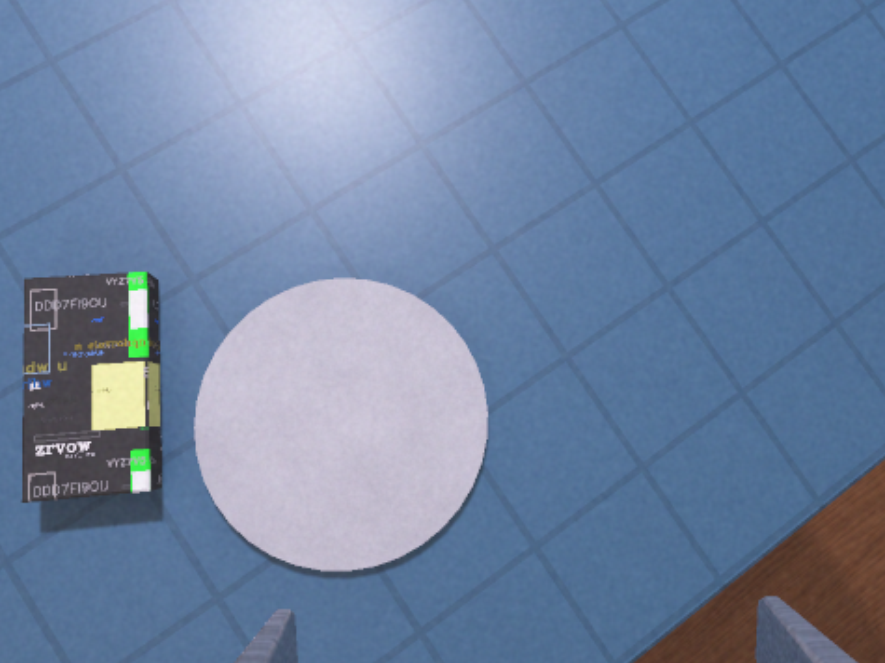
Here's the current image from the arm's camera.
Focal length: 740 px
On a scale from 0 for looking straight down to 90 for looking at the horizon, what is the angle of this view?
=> 9 deg
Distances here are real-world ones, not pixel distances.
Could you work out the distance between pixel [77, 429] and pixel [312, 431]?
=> 6.9 cm
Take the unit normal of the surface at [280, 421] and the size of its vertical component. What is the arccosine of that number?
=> 0 deg
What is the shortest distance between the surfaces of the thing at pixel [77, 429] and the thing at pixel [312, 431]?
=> 1.1 cm
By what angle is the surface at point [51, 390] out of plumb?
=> 90 deg
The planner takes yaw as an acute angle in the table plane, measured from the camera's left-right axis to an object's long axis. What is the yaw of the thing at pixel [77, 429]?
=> 85 deg
